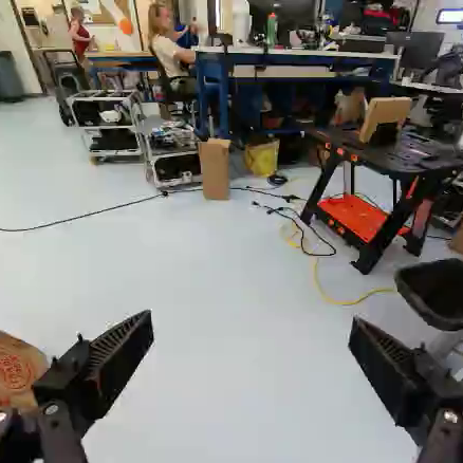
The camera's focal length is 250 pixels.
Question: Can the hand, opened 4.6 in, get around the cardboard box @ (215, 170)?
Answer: No

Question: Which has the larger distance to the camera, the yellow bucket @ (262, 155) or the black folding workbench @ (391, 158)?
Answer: The yellow bucket

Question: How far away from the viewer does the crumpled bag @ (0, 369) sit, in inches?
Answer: 33 in

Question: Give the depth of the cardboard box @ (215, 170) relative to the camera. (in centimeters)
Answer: 216 cm

